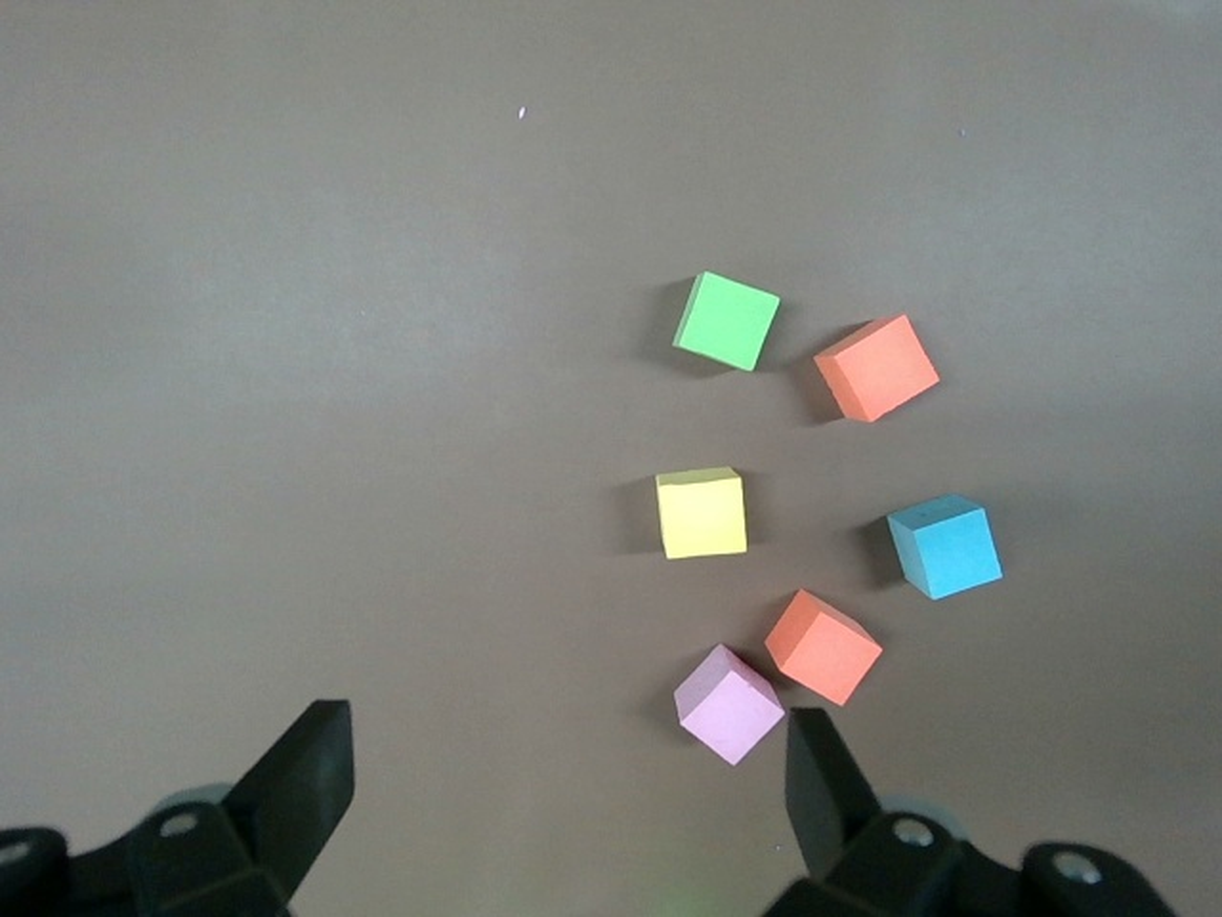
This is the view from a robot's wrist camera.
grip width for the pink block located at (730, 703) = 7.8cm.
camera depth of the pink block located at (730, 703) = 60.5cm.
